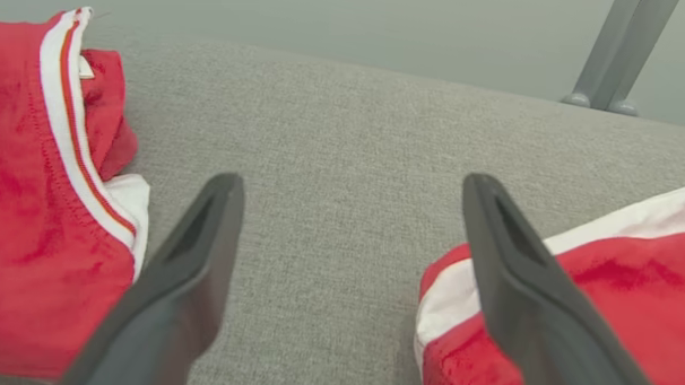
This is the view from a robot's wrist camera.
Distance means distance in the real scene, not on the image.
point-to-point distance the point at <36, 68>–the point at <323, 302> ... 6 in
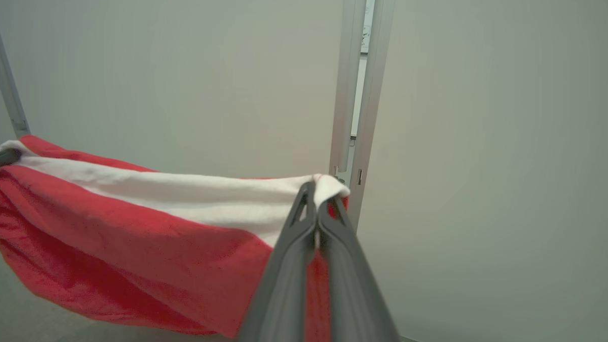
point-to-point distance the upright metal post located at <374, 88>–the point at <135, 143> ... 23 in
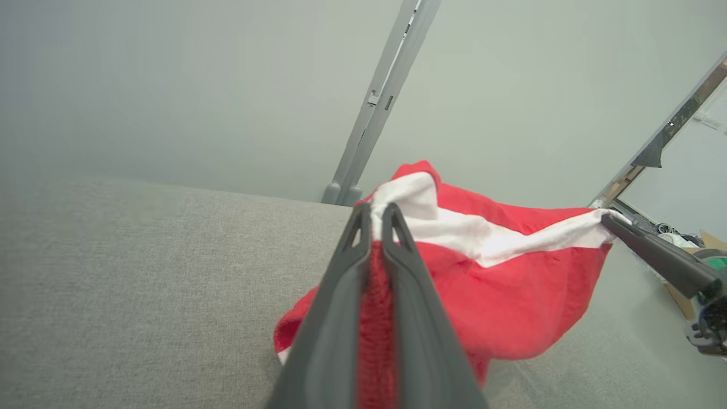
point-to-point distance the point at <128, 44>–the point at <571, 55> ... 38 in
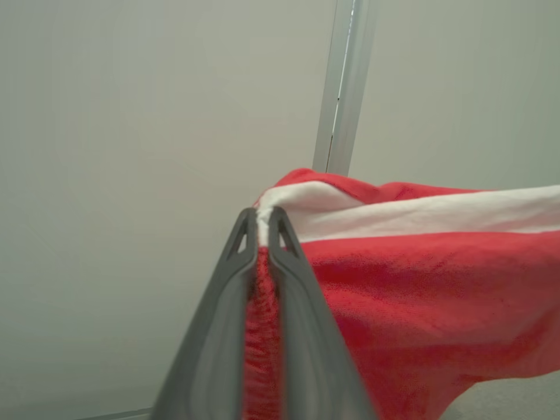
point-to-point distance the plain pale wall located at <52, 146>–the point at <107, 212> ... 5 in
